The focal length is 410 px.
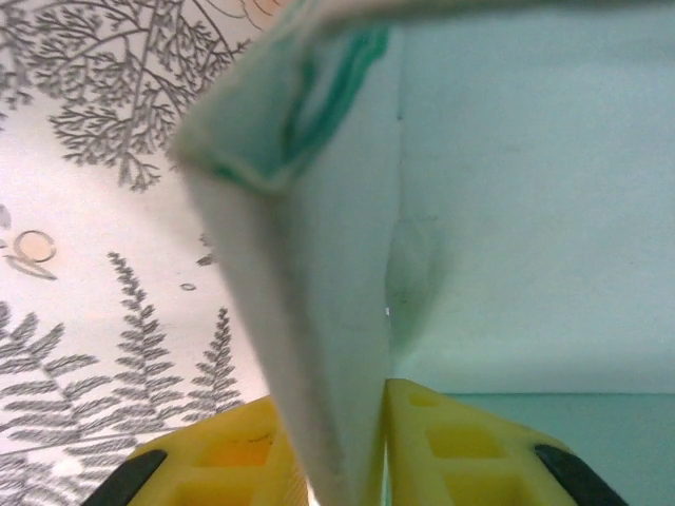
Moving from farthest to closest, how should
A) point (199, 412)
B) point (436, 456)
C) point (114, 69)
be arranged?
1. point (199, 412)
2. point (114, 69)
3. point (436, 456)

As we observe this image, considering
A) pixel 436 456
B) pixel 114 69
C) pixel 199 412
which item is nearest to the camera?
pixel 436 456

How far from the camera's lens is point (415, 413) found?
75 millimetres

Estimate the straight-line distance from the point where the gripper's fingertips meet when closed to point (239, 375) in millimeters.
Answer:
32

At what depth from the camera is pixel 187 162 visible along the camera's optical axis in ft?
0.298

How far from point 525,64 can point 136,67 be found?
0.290 feet

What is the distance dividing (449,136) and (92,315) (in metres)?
0.096

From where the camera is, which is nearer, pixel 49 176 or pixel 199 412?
pixel 49 176

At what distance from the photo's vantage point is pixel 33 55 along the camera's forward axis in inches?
3.25

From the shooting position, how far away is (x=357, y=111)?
9.1cm

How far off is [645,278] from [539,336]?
34 mm

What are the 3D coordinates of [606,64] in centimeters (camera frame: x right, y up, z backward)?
(6.4, 4.6, -9.8)

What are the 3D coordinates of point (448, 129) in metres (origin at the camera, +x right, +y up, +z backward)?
(0.026, 0.031, -0.101)

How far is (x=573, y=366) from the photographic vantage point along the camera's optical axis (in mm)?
132

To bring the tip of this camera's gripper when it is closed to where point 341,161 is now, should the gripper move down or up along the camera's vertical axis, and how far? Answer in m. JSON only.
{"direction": "up", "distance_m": 0.055}

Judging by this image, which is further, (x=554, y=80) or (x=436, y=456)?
(x=554, y=80)

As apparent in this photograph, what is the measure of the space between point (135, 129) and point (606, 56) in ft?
0.364

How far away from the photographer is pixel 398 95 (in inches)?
3.84

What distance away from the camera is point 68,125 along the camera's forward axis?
0.087 m

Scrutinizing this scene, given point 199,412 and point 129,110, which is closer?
point 129,110

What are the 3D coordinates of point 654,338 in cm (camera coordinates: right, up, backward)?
(9.8, -2.7, -12.8)

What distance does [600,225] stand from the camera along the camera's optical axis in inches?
4.39

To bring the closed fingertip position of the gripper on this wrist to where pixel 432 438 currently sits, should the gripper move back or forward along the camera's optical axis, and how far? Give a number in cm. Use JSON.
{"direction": "back", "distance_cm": 2.3}

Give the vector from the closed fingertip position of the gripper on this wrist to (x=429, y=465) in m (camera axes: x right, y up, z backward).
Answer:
(0.011, 0.004, 0.035)

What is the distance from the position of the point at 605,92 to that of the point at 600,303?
6.0 centimetres

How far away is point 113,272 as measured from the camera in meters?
0.096

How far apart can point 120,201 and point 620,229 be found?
129mm
